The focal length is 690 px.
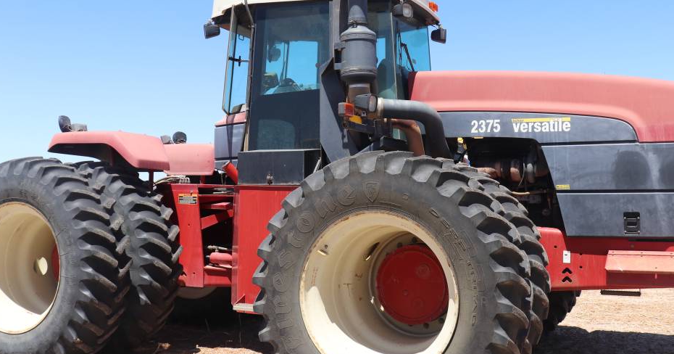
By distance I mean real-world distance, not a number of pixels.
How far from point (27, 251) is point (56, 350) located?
1.33m

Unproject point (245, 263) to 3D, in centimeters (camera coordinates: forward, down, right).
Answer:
(555, 68, -72)

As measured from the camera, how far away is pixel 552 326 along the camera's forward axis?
662 cm

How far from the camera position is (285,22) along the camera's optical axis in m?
5.87

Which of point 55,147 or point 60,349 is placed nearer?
point 60,349

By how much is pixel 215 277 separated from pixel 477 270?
2753 millimetres

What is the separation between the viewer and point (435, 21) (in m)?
6.27

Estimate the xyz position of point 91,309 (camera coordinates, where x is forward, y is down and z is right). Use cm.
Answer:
(549, 102, -190)

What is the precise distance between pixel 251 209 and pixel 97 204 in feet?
4.18

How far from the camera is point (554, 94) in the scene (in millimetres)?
5048

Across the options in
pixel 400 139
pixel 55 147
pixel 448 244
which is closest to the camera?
pixel 448 244

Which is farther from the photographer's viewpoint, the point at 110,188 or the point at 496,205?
the point at 110,188

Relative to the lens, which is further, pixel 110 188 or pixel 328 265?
pixel 110 188

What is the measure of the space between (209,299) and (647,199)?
442cm

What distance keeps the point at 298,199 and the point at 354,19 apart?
1.35 meters

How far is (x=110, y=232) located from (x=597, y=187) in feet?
12.4

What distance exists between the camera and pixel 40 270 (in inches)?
255

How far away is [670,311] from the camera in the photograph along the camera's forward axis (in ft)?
26.6

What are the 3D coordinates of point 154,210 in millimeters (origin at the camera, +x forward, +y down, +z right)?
(5967, 278, -1549)

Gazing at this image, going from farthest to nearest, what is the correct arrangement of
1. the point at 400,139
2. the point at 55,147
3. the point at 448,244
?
the point at 55,147 > the point at 400,139 > the point at 448,244

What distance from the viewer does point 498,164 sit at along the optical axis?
17.3 feet

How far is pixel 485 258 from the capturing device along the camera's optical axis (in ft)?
13.1

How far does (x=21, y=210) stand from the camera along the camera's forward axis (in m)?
6.06
